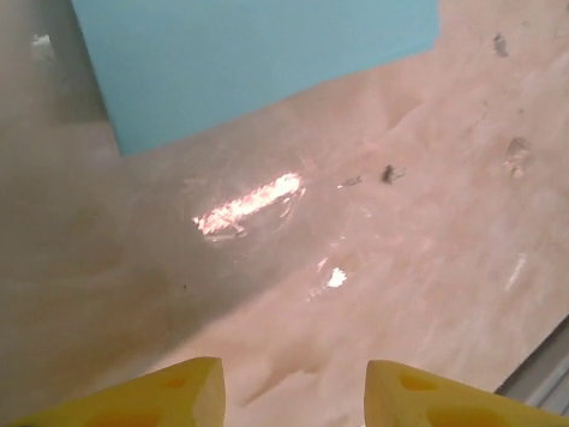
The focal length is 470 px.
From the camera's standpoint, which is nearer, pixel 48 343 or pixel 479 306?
pixel 48 343

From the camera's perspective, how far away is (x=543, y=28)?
0.156 m

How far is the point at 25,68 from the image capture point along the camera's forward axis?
7.5cm

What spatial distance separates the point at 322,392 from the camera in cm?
13.6

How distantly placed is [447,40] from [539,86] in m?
0.056

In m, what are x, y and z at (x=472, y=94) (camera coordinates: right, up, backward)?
(0.058, 0.037, -0.143)

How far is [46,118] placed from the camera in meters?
0.078

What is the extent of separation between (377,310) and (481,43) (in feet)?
0.281

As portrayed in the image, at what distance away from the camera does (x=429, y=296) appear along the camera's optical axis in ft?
0.510

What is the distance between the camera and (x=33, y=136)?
7.8 centimetres

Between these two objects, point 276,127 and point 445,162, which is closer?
point 276,127

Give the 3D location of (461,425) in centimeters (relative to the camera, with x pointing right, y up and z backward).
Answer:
(2.7, -3.2, -7.1)

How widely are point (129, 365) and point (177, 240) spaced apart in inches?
1.09

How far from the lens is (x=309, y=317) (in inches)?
4.92

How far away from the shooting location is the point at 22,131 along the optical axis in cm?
7.6

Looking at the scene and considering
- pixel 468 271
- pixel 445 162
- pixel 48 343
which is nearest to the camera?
pixel 48 343

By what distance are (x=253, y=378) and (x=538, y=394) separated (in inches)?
7.35

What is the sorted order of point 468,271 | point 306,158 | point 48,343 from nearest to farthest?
point 48,343 → point 306,158 → point 468,271

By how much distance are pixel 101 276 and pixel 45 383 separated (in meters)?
0.022

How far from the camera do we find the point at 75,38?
78 mm

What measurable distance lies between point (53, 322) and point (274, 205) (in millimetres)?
51

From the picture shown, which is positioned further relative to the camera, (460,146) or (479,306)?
(479,306)

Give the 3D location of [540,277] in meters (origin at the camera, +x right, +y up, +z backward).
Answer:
(0.111, -0.028, -0.202)
